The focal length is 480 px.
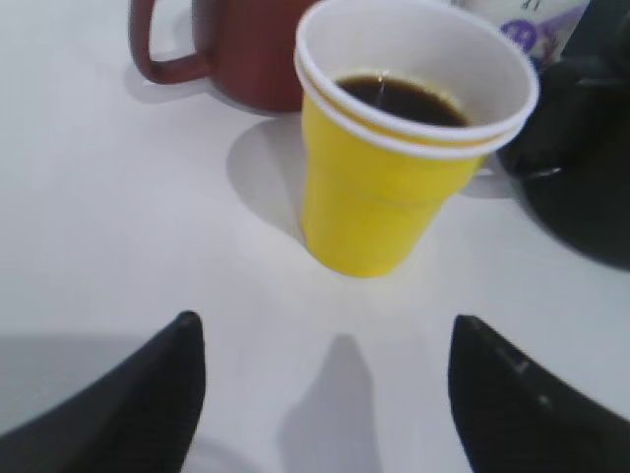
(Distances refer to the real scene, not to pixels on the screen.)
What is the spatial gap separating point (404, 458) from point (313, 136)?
10.2cm

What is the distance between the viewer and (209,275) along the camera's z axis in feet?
0.593

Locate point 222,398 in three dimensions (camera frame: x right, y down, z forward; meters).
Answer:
(-0.029, 0.056, 0.153)

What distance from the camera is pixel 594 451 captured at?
0.215 ft

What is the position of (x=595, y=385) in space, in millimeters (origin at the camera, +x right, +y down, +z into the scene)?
(100, 59, 174)

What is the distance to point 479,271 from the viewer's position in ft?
0.657

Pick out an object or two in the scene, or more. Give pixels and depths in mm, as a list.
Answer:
- cup [374,207]: 154 mm

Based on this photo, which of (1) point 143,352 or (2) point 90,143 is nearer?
(1) point 143,352

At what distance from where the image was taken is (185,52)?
0.886ft

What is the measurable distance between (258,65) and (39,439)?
7.31 inches

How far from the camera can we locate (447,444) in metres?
0.154

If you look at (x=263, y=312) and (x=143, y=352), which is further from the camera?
(x=263, y=312)

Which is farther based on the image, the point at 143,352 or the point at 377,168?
the point at 377,168

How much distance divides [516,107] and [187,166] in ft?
0.449

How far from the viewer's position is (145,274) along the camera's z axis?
0.582 feet

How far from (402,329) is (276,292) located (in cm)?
4.8

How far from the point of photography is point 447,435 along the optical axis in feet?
0.510

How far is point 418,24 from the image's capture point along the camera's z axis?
0.169m
